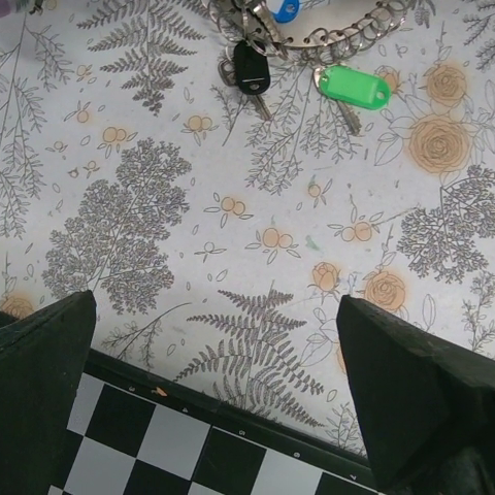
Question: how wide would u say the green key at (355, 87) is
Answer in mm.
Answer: 23

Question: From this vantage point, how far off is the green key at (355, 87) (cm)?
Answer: 29.5

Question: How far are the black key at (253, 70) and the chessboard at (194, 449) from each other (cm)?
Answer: 24.5

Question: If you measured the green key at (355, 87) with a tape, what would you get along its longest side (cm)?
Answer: 5.3

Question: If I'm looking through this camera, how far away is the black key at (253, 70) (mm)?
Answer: 293

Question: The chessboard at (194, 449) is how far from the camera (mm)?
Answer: 270

